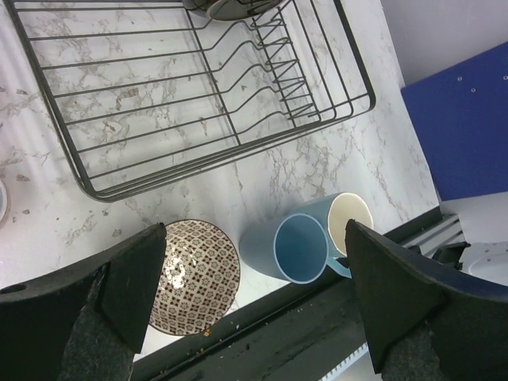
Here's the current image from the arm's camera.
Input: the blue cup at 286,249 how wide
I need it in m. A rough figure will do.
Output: 0.10
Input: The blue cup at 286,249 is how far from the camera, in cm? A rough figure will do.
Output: 42
